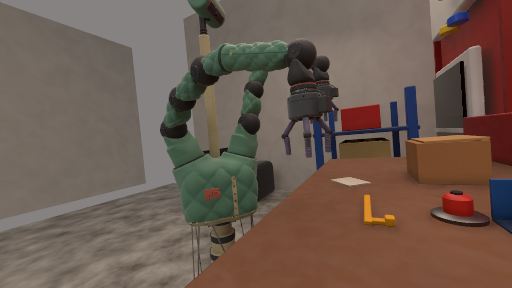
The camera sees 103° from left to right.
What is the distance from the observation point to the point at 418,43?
117.93 inches

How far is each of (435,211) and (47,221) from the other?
200.87 inches

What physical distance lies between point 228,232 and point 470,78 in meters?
1.776

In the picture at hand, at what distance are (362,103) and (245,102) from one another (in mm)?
3001

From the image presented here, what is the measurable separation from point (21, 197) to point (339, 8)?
275.10 inches

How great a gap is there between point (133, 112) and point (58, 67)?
1.888 metres

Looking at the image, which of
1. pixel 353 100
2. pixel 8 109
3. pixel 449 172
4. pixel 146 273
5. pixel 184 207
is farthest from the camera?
pixel 8 109

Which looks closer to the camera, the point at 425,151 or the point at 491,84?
the point at 425,151

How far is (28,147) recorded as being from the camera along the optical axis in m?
4.228

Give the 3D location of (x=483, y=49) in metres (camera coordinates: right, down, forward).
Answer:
(1.495, -0.621, 1.346)

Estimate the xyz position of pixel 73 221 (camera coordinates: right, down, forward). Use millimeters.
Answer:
(-2991, 1270, 3357)

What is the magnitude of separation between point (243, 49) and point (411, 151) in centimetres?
73.0

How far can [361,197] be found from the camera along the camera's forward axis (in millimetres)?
622

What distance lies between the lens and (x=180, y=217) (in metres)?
3.096

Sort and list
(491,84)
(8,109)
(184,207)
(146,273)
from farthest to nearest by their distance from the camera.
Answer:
(8,109)
(146,273)
(491,84)
(184,207)

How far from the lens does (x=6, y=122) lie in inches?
157.10

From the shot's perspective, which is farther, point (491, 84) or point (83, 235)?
point (83, 235)

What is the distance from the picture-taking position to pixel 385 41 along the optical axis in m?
3.180

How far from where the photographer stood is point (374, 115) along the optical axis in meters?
1.694

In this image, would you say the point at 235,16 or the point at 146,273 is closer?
the point at 146,273

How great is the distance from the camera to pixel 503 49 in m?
1.080

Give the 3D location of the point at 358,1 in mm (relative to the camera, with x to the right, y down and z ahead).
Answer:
(1658, -2305, 3313)

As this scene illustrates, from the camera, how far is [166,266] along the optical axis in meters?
1.864
